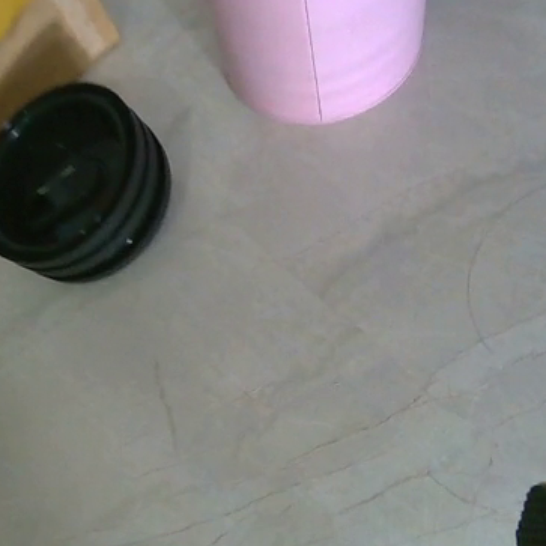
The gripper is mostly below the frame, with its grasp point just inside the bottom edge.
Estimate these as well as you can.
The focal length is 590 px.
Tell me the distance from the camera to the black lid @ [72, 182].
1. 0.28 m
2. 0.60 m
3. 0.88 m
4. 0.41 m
1
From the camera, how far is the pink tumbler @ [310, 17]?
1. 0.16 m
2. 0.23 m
2
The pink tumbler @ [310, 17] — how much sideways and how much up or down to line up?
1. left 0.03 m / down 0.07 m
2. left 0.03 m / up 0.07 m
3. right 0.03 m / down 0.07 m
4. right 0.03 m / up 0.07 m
4
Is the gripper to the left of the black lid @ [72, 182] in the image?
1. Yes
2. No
2
